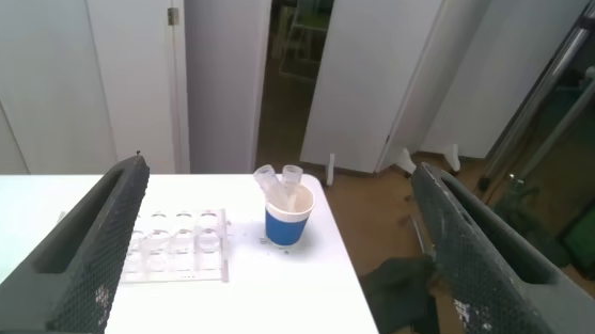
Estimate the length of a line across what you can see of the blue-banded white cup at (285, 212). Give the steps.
True size ~ 6.5 cm
Edge pixels: (266, 204), (305, 221)
Apparent size = sqrt((305 - 266)**2 + (221 - 204)**2) = 43 px
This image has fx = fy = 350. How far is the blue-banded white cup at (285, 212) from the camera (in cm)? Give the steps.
Depth = focal length * true size / apparent size = 350 * 6.5 / 43 = 52.9 cm
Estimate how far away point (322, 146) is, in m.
1.756
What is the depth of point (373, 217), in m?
1.617
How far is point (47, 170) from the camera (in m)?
1.530
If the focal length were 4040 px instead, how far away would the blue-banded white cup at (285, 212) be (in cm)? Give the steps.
Depth = focal length * true size / apparent size = 4040 * 6.5 / 43 = 610.7 cm
